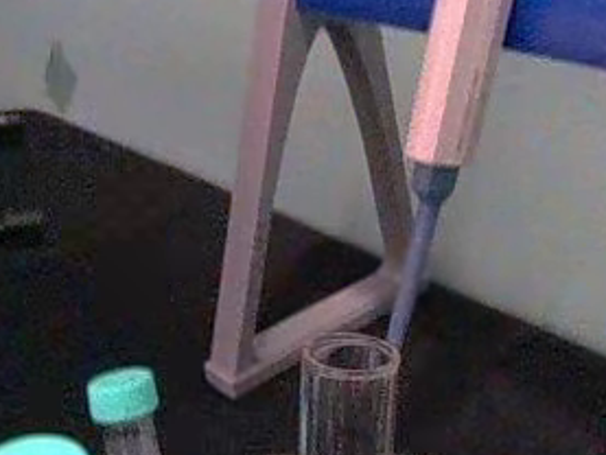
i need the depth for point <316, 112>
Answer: Approximately 24.5 inches
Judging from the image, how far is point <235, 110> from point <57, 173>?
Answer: Approximately 7.5 inches
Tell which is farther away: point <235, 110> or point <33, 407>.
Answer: Point <235, 110>
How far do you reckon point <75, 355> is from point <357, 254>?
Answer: Approximately 8.3 inches
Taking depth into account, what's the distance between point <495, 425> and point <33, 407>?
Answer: Approximately 9.8 inches
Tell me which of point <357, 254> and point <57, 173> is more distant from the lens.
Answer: Point <57, 173>
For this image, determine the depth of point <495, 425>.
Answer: Approximately 17.6 inches
